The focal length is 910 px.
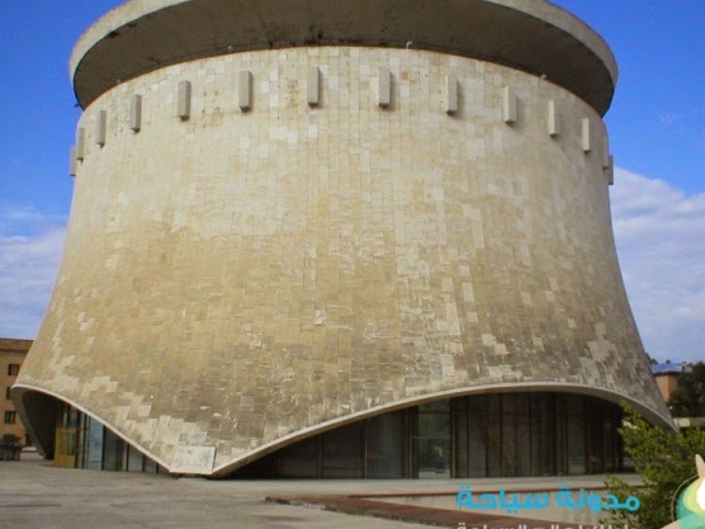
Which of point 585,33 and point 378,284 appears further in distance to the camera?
point 585,33

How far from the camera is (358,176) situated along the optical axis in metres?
22.2

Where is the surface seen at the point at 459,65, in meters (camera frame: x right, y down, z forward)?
(2.79, -5.18, 23.74)

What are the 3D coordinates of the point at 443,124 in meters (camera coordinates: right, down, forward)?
(2.30, -3.54, 23.18)

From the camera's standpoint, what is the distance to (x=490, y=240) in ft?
73.8

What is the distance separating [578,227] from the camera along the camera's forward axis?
984 inches

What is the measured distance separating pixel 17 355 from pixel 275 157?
4831 cm

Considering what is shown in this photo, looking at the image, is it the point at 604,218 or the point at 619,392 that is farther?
the point at 604,218

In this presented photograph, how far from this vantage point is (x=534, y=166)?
2425cm

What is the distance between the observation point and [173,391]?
66.9 feet

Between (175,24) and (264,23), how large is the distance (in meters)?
2.46

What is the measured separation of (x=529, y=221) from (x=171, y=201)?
9121 mm

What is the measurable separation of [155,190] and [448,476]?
10230 mm

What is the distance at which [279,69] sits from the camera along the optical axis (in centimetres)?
2310

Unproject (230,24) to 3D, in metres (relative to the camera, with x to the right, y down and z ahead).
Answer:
(-3.20, -6.28, 23.74)

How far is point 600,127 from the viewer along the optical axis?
2770 cm

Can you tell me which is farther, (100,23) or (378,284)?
(100,23)

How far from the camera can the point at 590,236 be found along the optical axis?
83.1ft

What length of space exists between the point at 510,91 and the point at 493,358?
7.50 meters

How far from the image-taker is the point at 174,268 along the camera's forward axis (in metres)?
22.1

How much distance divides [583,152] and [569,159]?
991 millimetres
